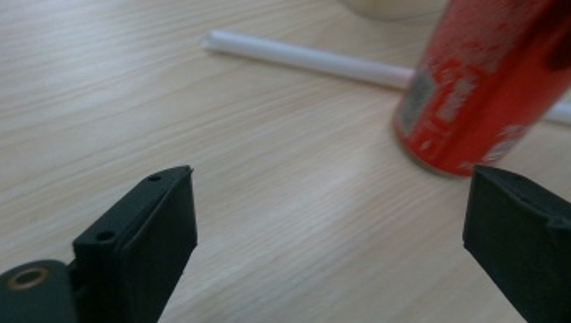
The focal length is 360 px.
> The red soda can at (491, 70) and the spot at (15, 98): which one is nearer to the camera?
the red soda can at (491, 70)
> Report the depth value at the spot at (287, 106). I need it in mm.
188 millimetres
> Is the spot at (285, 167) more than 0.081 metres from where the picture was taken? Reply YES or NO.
YES
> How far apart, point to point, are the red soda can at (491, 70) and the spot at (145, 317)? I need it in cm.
13 centimetres
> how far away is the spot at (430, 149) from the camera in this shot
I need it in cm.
16 centimetres
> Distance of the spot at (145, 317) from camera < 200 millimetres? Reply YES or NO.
YES
